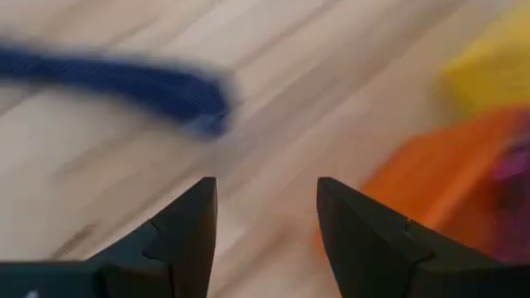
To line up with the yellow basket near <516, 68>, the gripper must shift right.
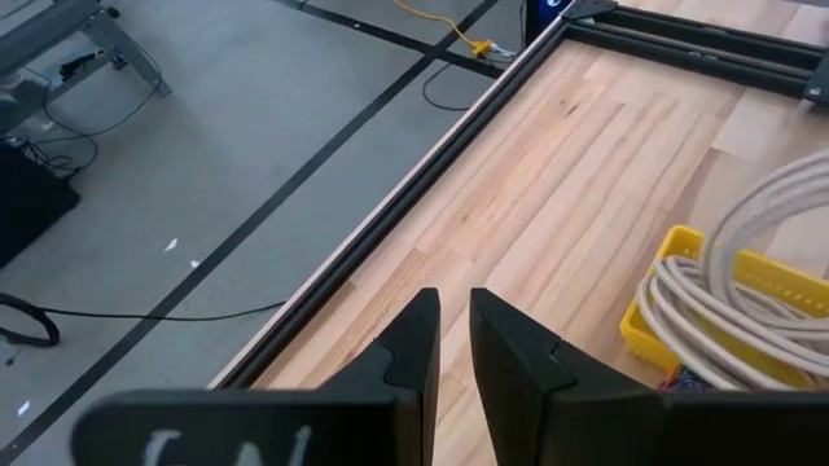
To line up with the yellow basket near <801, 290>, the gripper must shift right.
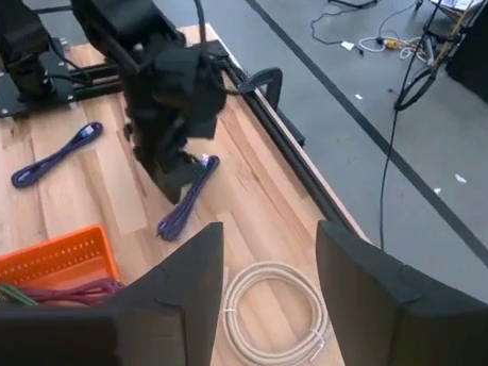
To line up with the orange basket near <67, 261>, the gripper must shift left.
